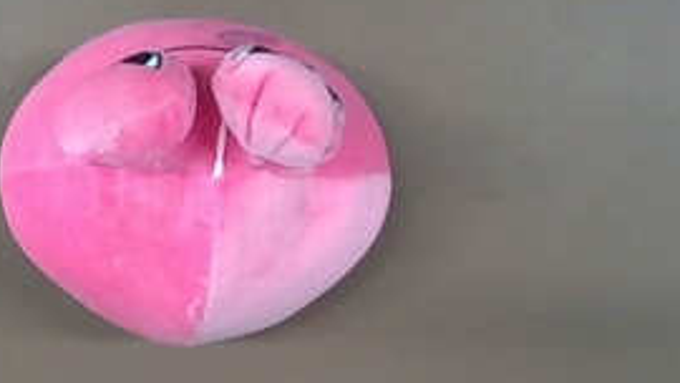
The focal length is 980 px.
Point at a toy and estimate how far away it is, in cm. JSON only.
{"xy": [195, 165], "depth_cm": 40.0}
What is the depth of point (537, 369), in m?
0.558
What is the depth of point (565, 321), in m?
0.554
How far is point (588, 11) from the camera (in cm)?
53.0
